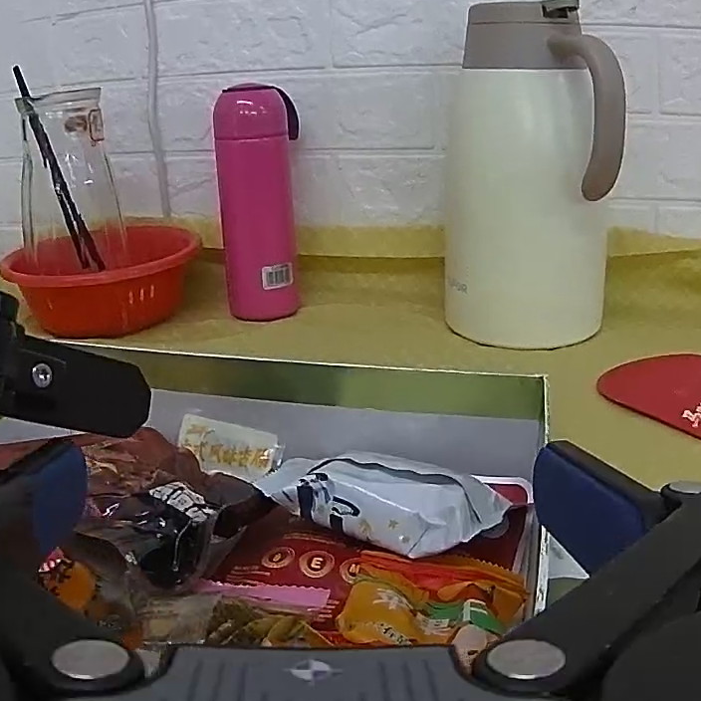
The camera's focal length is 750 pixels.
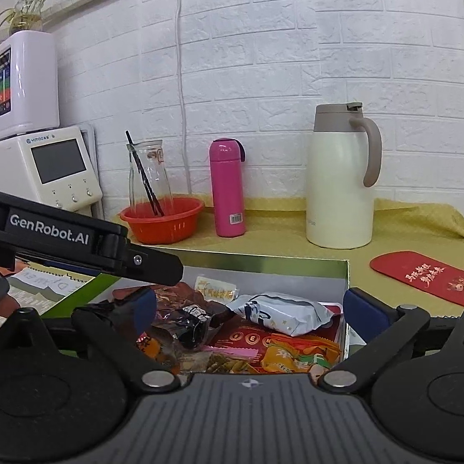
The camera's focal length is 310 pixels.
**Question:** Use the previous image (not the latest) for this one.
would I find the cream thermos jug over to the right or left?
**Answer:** right

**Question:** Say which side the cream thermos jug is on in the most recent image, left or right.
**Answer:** right

